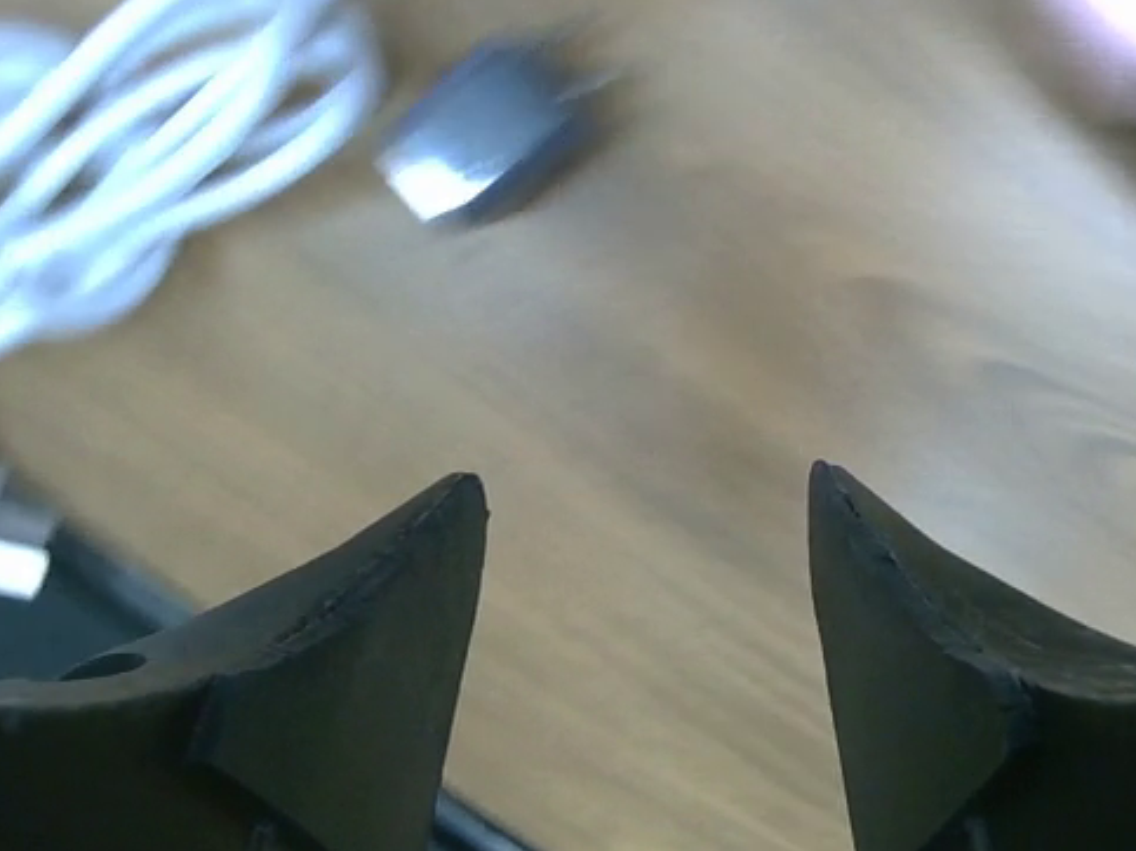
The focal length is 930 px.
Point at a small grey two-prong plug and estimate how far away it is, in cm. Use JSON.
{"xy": [509, 116], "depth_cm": 19.5}
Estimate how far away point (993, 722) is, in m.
0.062
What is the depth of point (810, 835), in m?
0.256
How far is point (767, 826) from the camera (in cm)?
25.7
